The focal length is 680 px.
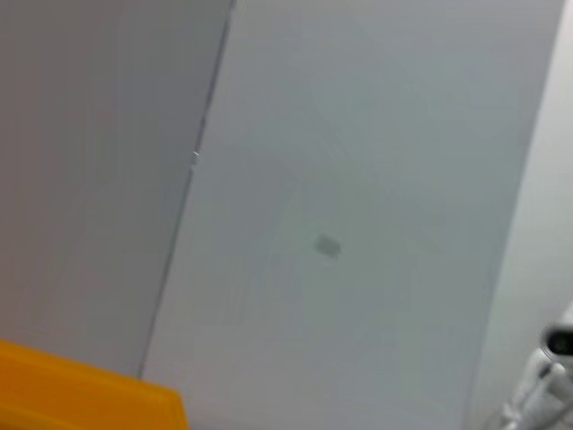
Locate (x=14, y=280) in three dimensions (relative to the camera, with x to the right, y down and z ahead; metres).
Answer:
(-0.237, 0.057, 0.602)

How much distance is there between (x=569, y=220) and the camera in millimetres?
2400

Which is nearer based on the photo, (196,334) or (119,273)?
(119,273)

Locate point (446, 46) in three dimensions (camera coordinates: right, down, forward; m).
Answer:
(0.190, -0.200, 0.824)

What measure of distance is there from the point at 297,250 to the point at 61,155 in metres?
0.323

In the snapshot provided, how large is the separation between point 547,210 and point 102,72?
6.813ft

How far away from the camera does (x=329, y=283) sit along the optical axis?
32.71 inches

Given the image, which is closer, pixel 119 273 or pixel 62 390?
pixel 62 390

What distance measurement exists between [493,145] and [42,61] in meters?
0.499

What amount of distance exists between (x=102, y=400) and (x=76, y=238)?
20.1 centimetres

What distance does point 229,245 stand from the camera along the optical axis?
2.839 ft

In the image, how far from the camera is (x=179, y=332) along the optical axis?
2.856 ft

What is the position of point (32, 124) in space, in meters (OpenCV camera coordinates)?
(-0.211, -0.076, 0.579)

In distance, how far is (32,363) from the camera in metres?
0.550

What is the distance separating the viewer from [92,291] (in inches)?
28.66

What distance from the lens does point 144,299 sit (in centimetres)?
84.7

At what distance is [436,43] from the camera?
32.56 inches

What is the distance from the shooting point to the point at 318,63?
33.78 inches

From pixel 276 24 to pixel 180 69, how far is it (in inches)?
5.94

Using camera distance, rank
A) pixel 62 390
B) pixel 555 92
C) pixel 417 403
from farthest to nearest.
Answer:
pixel 555 92 > pixel 417 403 > pixel 62 390

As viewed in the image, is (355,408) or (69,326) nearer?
(69,326)

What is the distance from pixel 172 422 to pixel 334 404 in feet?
1.120

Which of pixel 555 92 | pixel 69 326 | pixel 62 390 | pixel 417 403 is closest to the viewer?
pixel 62 390
